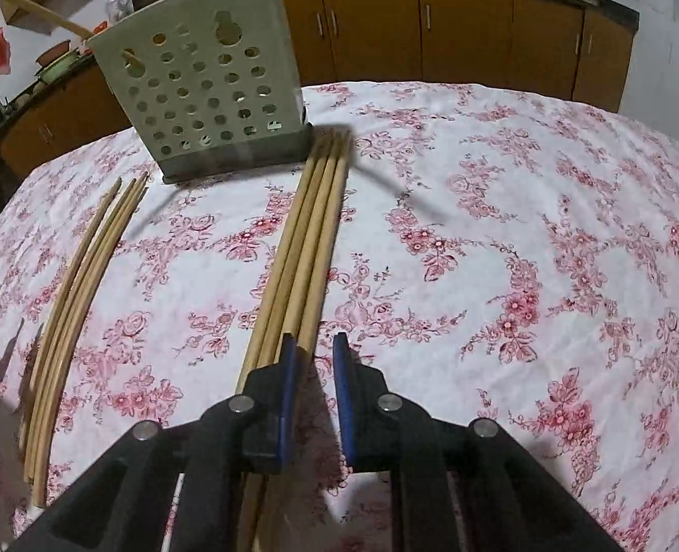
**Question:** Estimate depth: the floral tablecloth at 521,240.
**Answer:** roughly 16.2 centimeters

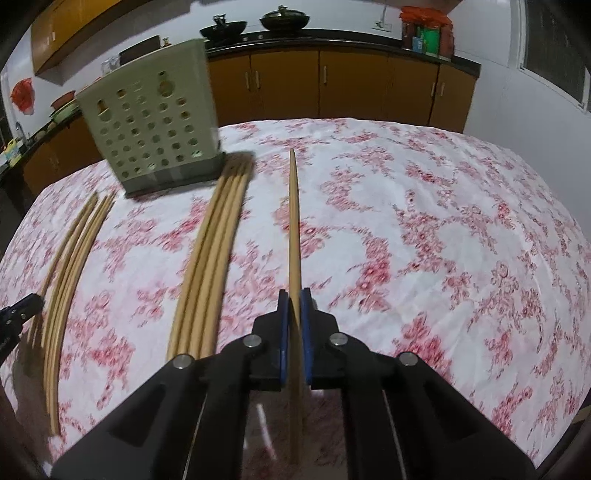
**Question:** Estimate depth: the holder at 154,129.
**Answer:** roughly 16.6 centimeters

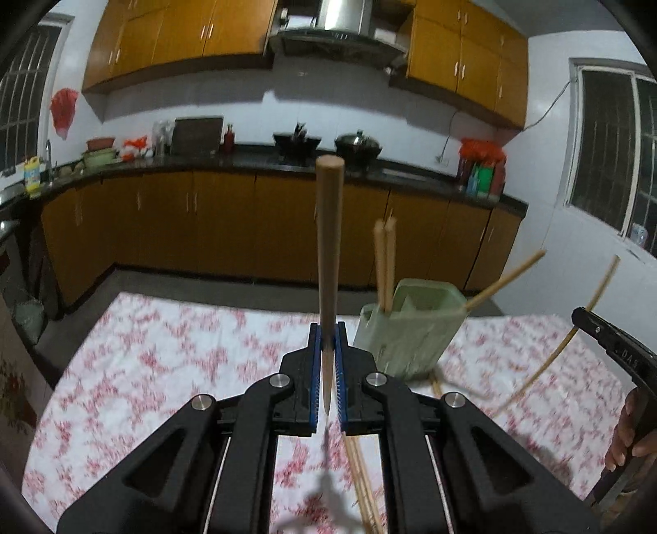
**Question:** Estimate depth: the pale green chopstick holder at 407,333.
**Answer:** roughly 28.4 centimeters

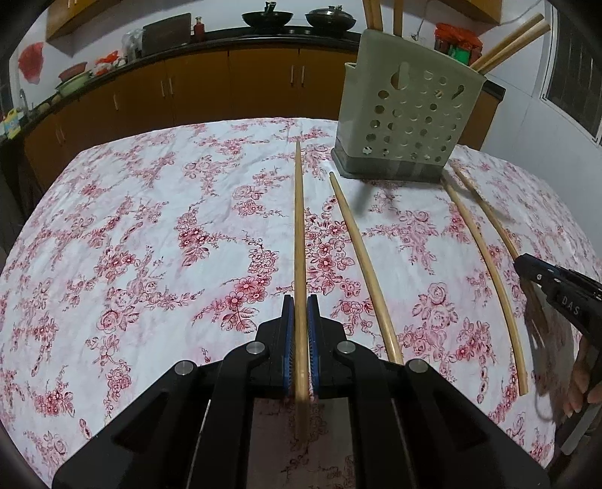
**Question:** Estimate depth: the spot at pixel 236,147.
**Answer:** roughly 24.8 centimeters

